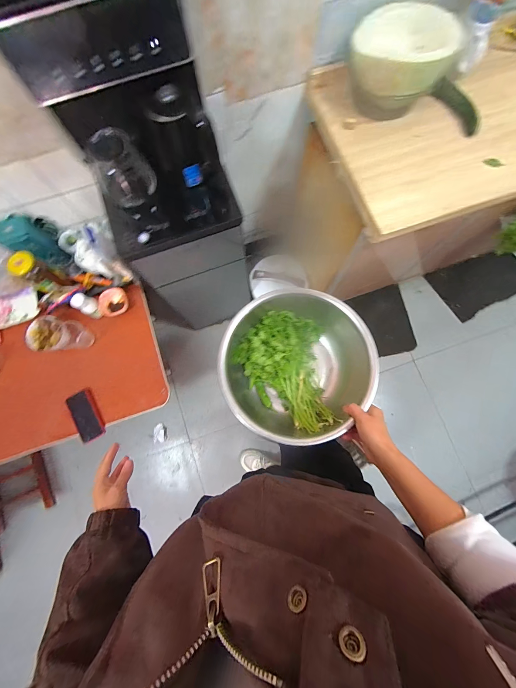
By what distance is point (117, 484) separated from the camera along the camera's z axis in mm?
419

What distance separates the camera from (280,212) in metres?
1.124

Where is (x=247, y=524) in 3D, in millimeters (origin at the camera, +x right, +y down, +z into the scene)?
(-9, 153, 218)

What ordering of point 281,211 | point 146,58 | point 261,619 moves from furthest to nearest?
point 281,211 > point 146,58 > point 261,619

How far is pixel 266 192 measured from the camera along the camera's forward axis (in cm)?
102.6

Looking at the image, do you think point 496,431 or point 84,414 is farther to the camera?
point 496,431

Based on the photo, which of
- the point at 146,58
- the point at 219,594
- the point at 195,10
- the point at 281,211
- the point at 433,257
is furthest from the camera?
the point at 433,257

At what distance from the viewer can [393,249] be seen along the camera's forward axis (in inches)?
49.28

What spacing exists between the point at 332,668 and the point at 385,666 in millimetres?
21

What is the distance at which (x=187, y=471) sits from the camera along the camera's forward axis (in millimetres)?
1210

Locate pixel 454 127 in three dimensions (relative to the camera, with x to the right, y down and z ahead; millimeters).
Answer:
(503, -553, 655)

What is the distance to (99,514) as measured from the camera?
1.276 feet

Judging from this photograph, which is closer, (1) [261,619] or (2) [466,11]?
(1) [261,619]

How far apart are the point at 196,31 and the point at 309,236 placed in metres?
0.618

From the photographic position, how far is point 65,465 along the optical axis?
1211 millimetres

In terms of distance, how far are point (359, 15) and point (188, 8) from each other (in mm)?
412

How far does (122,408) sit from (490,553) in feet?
2.931

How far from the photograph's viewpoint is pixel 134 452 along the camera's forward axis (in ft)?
3.910

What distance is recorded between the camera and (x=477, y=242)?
3.761ft

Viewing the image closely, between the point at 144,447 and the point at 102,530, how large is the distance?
92.0cm

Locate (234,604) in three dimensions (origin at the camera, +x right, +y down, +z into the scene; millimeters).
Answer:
(-14, 153, 150)

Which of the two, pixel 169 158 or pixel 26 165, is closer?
pixel 169 158

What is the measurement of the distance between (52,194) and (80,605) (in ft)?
3.261
